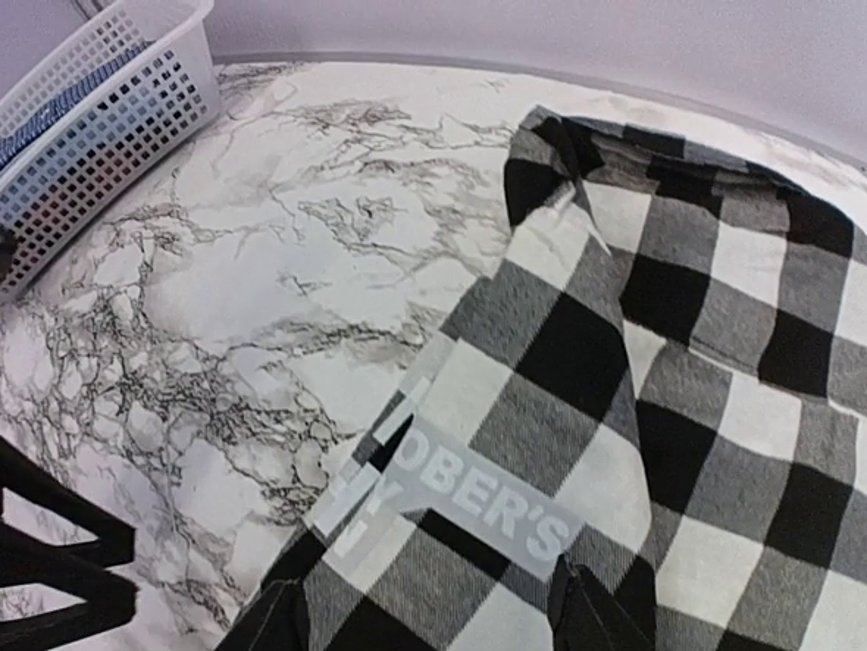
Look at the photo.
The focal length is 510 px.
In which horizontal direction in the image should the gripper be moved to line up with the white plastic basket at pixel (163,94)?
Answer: left
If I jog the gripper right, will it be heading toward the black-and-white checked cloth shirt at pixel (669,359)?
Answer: yes
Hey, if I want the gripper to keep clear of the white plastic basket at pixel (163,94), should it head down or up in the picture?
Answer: down
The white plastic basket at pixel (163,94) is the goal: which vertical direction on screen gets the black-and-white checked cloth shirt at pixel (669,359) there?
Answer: up
